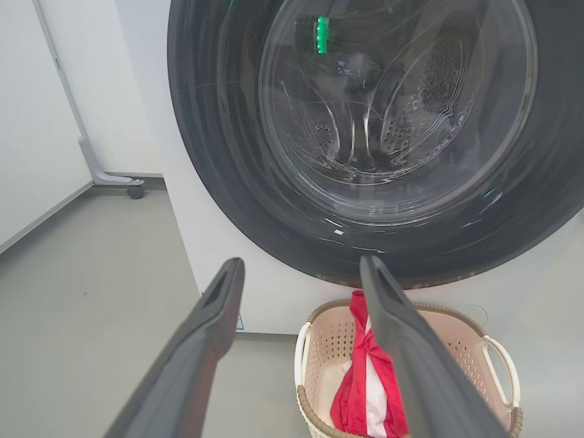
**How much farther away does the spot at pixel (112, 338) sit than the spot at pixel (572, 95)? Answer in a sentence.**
The additional distance from the camera to the spot at pixel (112, 338), beyond the spot at pixel (572, 95), is 24.9 cm.

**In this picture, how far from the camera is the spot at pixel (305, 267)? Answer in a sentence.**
The spot at pixel (305, 267) has a depth from the camera of 42.5 cm.

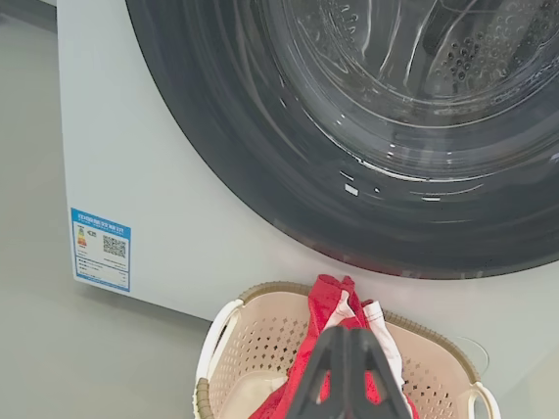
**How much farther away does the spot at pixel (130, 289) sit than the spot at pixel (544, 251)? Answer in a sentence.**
The additional distance from the camera to the spot at pixel (130, 289), beyond the spot at pixel (544, 251), is 18.5 cm.

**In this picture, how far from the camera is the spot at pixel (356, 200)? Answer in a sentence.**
The spot at pixel (356, 200) has a depth from the camera of 43.1 cm.

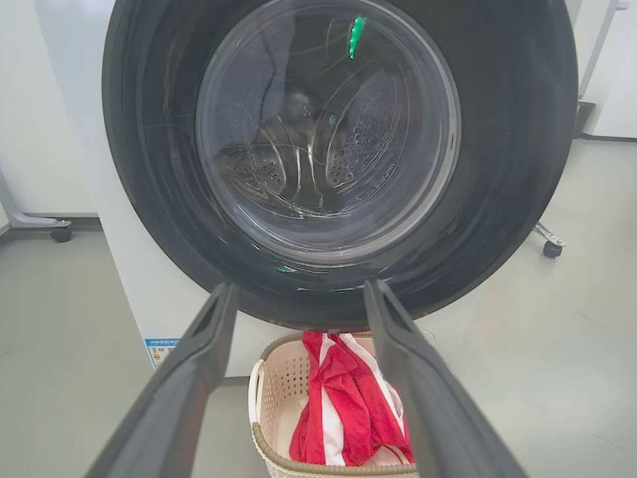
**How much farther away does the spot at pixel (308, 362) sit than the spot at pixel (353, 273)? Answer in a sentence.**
The additional distance from the camera to the spot at pixel (308, 362), beyond the spot at pixel (353, 273), is 9.4 cm.

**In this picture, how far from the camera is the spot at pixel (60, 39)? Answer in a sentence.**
The spot at pixel (60, 39) has a depth from the camera of 32.2 cm.

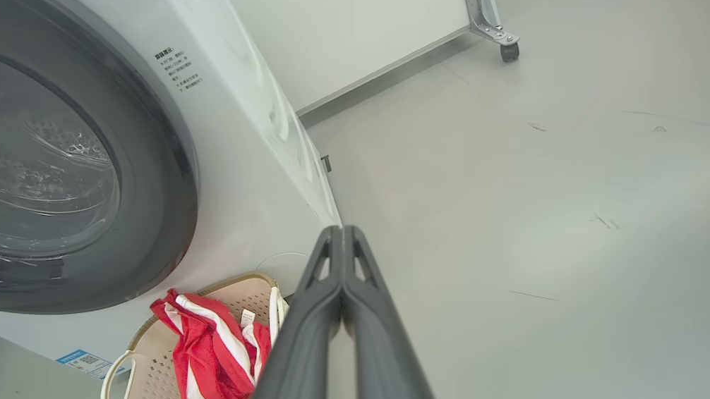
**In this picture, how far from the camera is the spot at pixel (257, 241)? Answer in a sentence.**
The spot at pixel (257, 241) has a depth from the camera of 52.8 cm.

